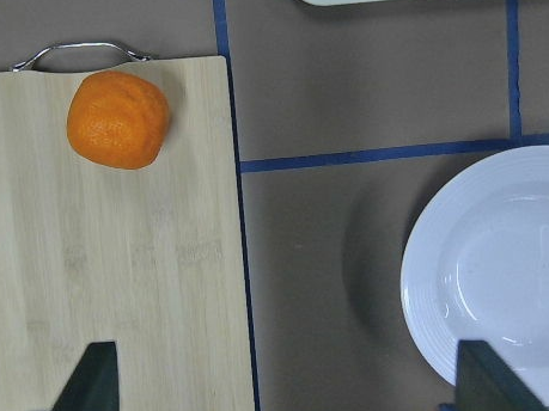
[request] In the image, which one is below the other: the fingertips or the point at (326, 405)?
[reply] The point at (326, 405)
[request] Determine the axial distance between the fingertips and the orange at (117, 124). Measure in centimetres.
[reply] 23.3 centimetres
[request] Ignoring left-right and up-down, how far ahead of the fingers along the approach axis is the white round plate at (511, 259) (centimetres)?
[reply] 31.1 centimetres
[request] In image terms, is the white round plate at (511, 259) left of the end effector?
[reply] No
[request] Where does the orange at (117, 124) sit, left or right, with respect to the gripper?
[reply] Left
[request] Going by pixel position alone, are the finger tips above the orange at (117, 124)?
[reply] No
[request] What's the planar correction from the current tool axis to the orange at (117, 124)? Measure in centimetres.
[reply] 9.7 centimetres to the left, then 5.6 centimetres up
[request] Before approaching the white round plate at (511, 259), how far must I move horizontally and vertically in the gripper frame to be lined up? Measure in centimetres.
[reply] 22.2 centimetres to the right, then 6.4 centimetres down
